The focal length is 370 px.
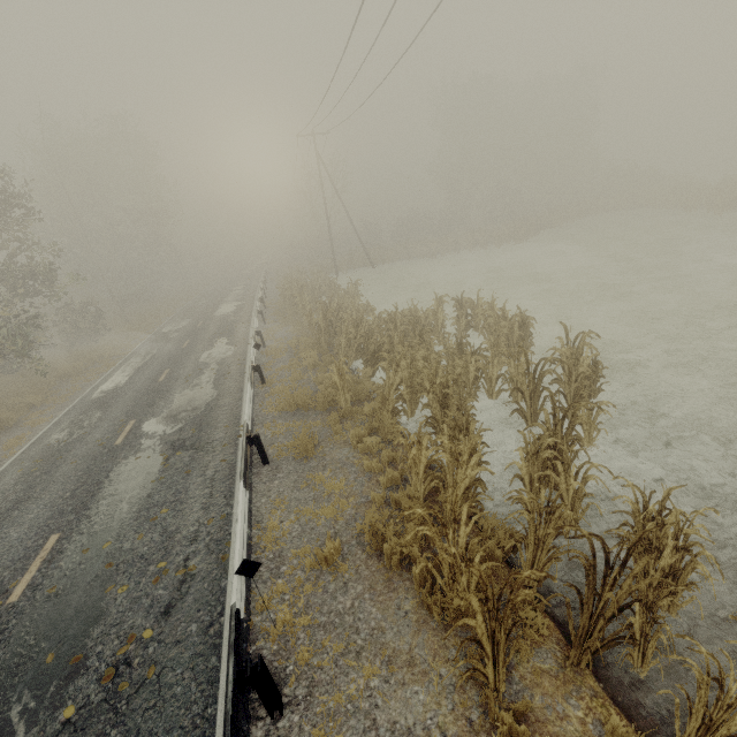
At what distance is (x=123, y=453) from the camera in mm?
10086

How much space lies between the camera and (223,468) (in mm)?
8633

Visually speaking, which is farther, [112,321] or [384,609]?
[112,321]

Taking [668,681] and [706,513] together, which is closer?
[668,681]

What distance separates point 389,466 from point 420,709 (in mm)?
4165

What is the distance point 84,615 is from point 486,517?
20.6 ft

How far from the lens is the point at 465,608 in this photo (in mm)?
4426

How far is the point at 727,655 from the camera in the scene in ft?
10.9

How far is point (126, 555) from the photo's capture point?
6.56m

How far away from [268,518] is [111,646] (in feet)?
8.97

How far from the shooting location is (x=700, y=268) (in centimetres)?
1698

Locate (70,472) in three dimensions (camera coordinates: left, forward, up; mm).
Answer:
(7819, 9680, -2738)

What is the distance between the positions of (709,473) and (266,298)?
29641mm

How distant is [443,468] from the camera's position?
7191 millimetres

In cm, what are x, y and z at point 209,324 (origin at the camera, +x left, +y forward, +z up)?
(1058, 2444, 294)

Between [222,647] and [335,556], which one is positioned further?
[335,556]

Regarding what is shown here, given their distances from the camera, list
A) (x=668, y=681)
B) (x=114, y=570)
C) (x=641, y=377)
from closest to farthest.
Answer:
(x=668, y=681) → (x=114, y=570) → (x=641, y=377)

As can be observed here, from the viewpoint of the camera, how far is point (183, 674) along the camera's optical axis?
459cm

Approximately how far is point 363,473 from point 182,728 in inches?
178

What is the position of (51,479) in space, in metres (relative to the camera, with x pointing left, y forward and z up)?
(8.23, 9.56, -2.88)

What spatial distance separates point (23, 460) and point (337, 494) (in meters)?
10.6

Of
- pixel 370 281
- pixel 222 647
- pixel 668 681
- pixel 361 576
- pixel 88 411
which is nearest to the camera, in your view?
pixel 668 681

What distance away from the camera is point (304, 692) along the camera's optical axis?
4324 mm
